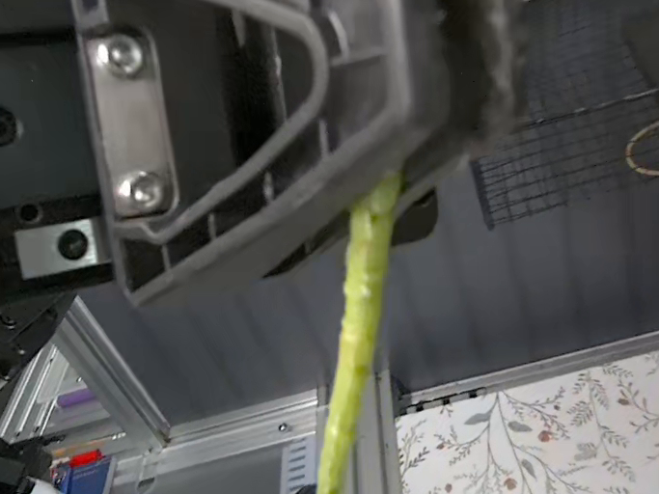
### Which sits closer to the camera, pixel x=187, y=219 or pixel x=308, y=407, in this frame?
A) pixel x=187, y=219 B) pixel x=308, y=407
A

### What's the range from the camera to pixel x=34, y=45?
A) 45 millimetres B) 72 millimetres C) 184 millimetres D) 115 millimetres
D

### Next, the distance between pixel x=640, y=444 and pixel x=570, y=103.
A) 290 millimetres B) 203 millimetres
A

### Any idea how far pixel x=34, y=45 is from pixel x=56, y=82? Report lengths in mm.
7 millimetres

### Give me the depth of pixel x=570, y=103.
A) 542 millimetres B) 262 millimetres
A

